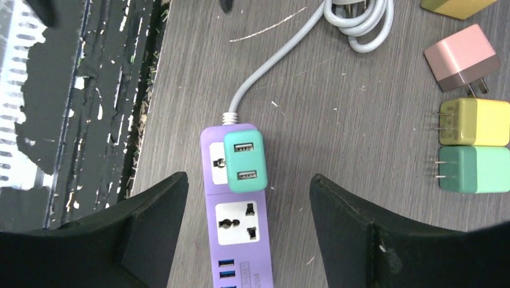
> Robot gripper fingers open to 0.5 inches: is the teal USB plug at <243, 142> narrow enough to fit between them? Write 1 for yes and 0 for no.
0
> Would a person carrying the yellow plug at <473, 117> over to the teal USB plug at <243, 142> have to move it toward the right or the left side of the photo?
left
